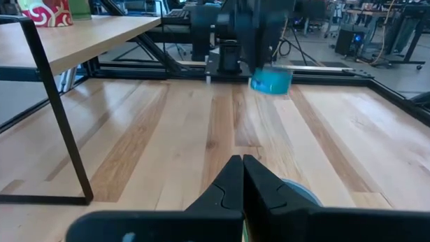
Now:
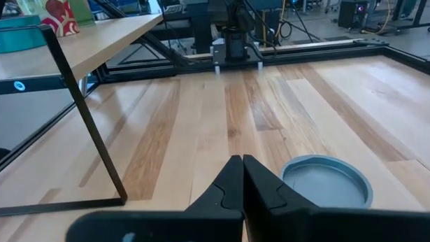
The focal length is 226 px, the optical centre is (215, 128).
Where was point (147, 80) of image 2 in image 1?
[137, 80]
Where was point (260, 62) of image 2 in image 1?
[250, 78]
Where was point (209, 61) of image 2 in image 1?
[201, 70]
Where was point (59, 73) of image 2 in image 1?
[34, 66]
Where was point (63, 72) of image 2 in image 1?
[40, 65]
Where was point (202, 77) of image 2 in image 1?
[192, 84]
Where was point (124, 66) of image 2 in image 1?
[117, 63]
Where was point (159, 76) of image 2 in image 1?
[149, 78]
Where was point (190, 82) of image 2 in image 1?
[179, 88]
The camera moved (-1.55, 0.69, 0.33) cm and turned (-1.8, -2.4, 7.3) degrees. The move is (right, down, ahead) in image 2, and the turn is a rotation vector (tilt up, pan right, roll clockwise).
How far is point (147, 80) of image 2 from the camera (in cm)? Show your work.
In image 1: (137, 80)
Lens distortion: small
With the camera's turn undone = (137, 80) rotated by (1.8, 2.4, -7.3) degrees = (141, 83)
Disparity in x = 141 - 147 = -6 px, too small to triangulate
Depth by eye ≈ 60.4 cm
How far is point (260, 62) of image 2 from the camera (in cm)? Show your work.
In image 1: (250, 78)
Lens distortion: small
With the camera's turn undone = (250, 78) rotated by (1.8, 2.4, -7.3) degrees = (253, 65)
Disparity in x = 253 - 260 = -7 px, too small to triangulate
Depth by eye ≈ 57.3 cm
